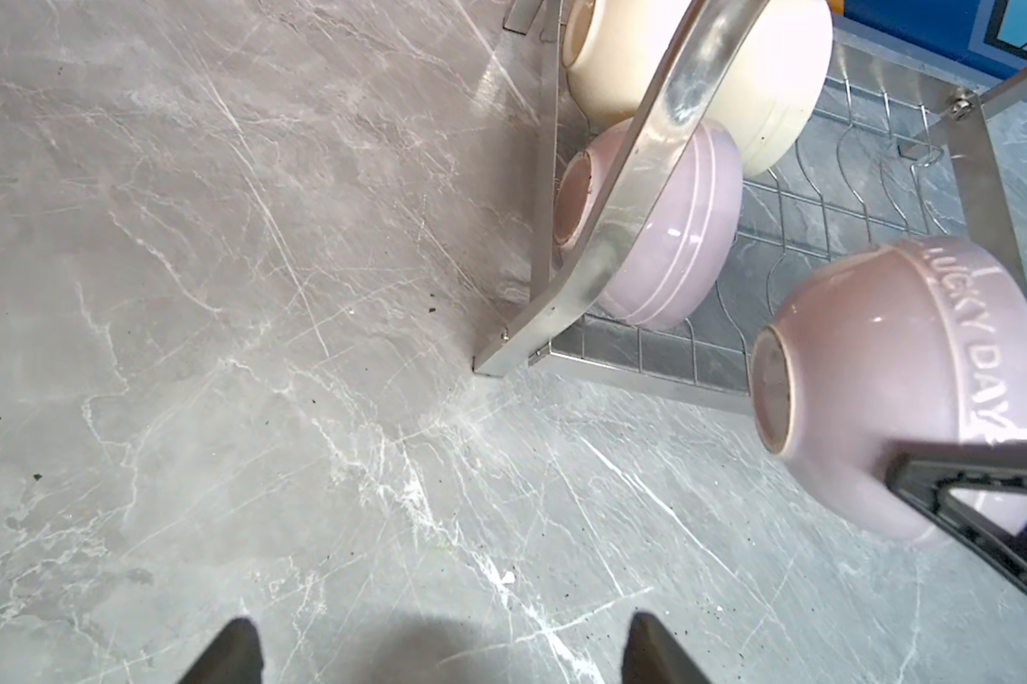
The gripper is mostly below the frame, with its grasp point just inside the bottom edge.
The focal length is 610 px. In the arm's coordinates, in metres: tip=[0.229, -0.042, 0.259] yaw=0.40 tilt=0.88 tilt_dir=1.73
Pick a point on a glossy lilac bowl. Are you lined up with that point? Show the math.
Glossy lilac bowl: pixel (896, 353)
Going straight down, the gripper lands at: (318, 591)
Offset right in the image ~ 0.171 m
Offset up in the image ~ 0.072 m
Image right, in the arm's axes = (cos(yaw), sin(yaw)) = (cos(0.40), sin(0.40)) = (0.921, 0.389)
Image up, in the arm's axes = (-sin(yaw), cos(yaw)) = (-0.389, 0.921)
Move = offset right * image right + offset up * image up = 0.171 * (0.921, 0.389) + 0.072 * (-0.389, 0.921) = (0.129, 0.133) m
New position = tip + move = (0.229, -0.042) + (0.129, 0.133) = (0.358, 0.091) m
Distance to move = sqrt(0.129**2 + 0.133**2) = 0.185 m
Lined up (within 0.02 m)? 0.185 >= 0.02, so no
